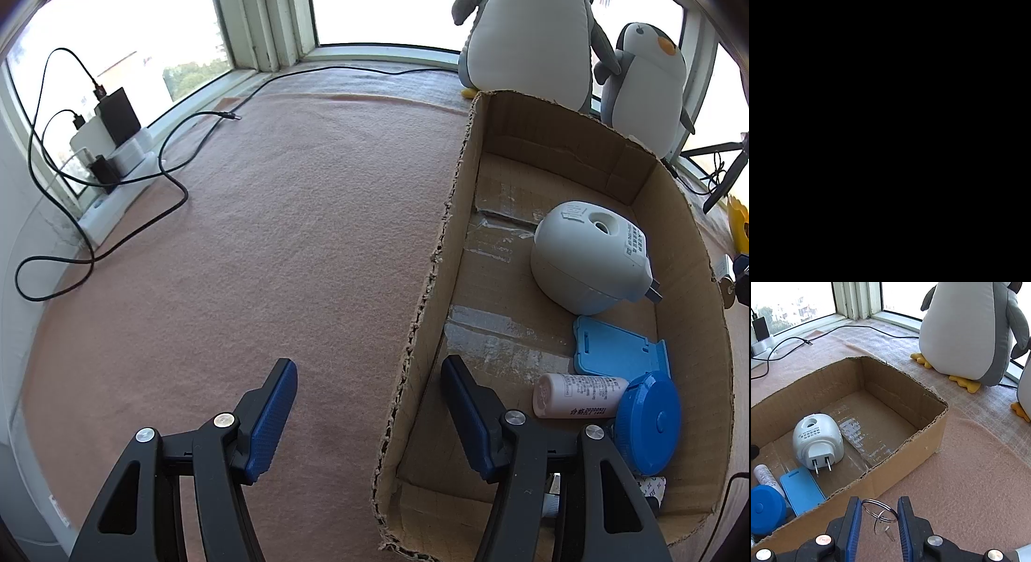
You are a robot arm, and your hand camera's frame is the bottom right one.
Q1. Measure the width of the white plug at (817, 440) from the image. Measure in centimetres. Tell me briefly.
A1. The width of the white plug at (817, 440) is 5.1cm.

